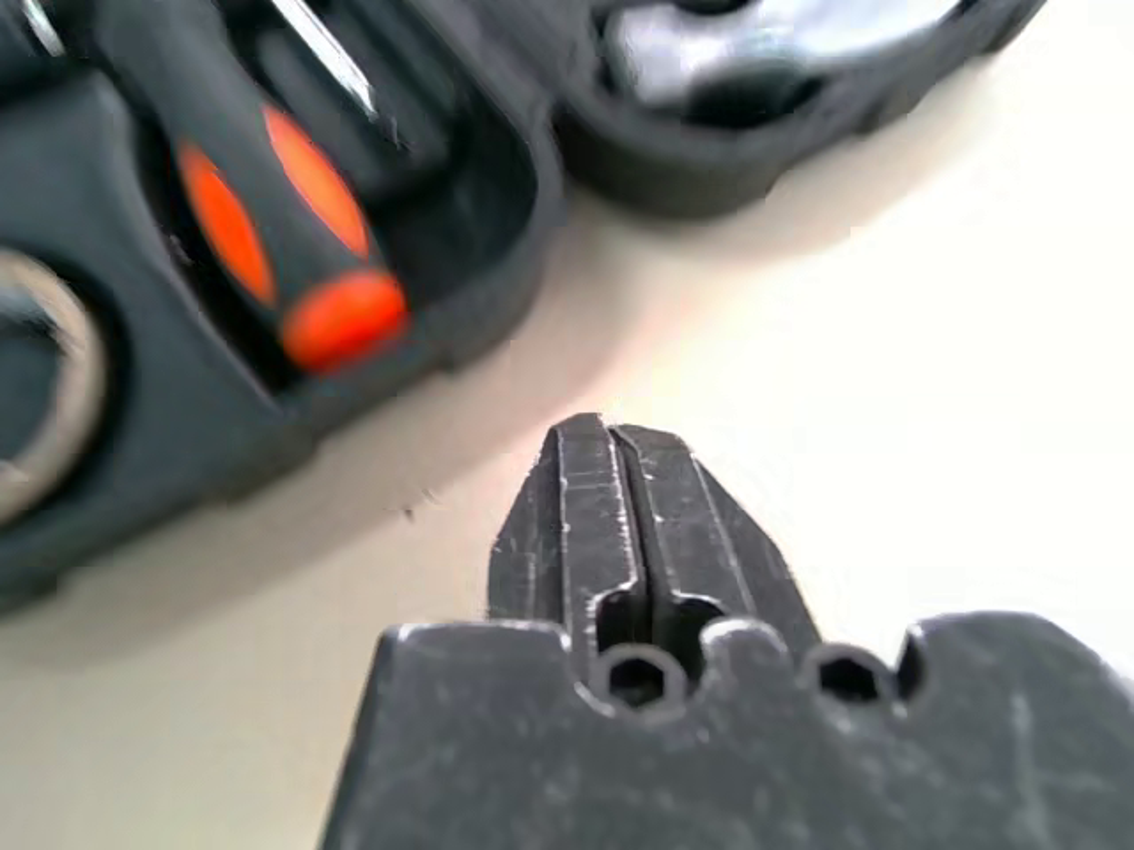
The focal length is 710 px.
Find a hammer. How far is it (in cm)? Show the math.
Position in the image: (675, 57)
Edge pixels: (609, 61), (910, 46)
Size in pixels = √((910 − 609)² + (61 − 46)²) = 301 px
Physical size ≈ 6.1 cm
Distance = focal length × physical size ÷ size in pixels = 710 × 6.1 ÷ 301 = 14.4 cm
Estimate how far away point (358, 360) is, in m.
0.109
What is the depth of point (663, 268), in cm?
14.3
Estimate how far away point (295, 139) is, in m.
0.128
